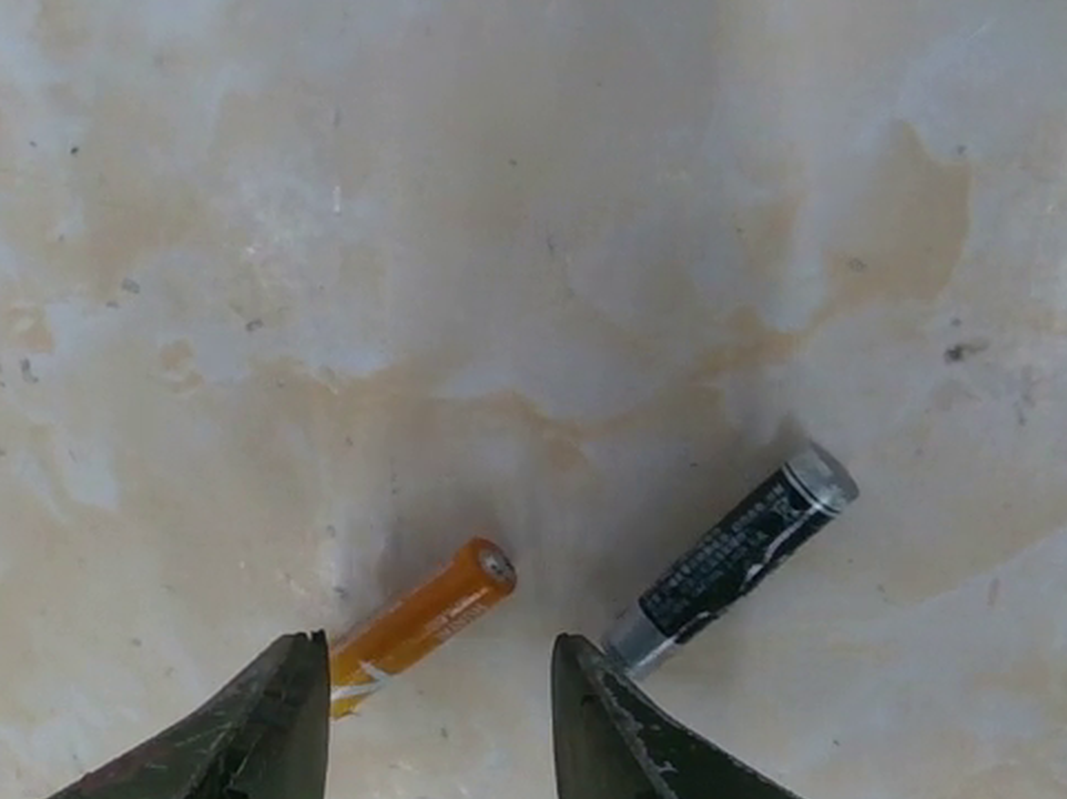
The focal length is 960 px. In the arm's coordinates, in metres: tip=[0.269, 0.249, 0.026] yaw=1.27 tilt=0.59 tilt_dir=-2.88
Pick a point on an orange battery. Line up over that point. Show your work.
Orange battery: at (429, 613)
Spot straight below the gripper: (438, 645)
Error right in the image: about -0.001 m
Error up in the image: about 0.006 m
Image right, in the arm's axes = (cos(yaw), sin(yaw)) = (cos(1.27), sin(1.27)) = (0.296, 0.955)
Image up, in the arm's axes = (-sin(yaw), cos(yaw)) = (-0.955, 0.296)
Move = error right * image right + error up * image up = -0.001 * (0.296, 0.955) + 0.006 * (-0.955, 0.296) = (-0.006, 0.001) m
Target = tip + move = (0.269, 0.249) + (-0.006, 0.001) = (0.263, 0.250) m
Distance to move = sqrt((-0.006)^2 + 0.001^2) = 0.006 m
Lined up before moving (within 0.02 m)? 0.006 < 0.02, so yes
